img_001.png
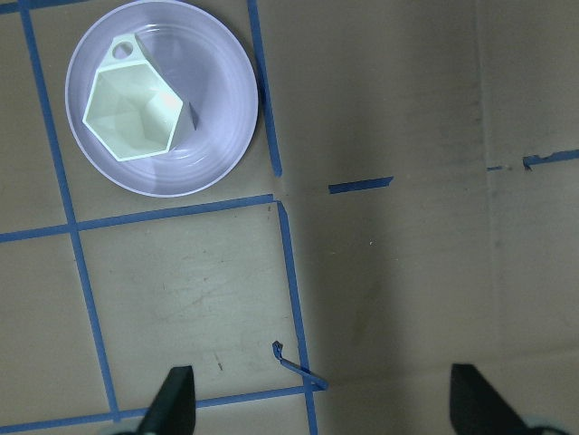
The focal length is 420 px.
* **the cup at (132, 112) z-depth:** 44 cm
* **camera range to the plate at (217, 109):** 46 cm
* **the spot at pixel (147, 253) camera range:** 49 cm
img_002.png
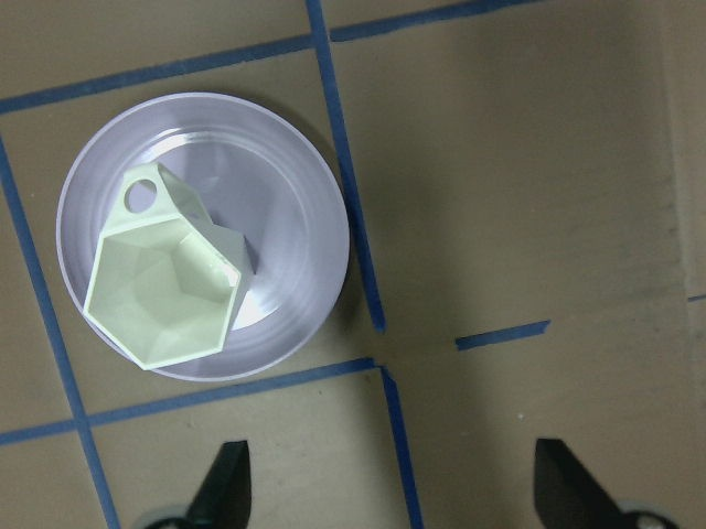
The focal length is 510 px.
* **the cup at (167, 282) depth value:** 36 cm
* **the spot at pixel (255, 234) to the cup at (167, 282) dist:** 7 cm
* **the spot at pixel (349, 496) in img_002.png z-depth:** 41 cm
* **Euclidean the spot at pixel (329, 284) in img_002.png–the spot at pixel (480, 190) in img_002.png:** 13 cm
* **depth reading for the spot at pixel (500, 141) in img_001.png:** 47 cm
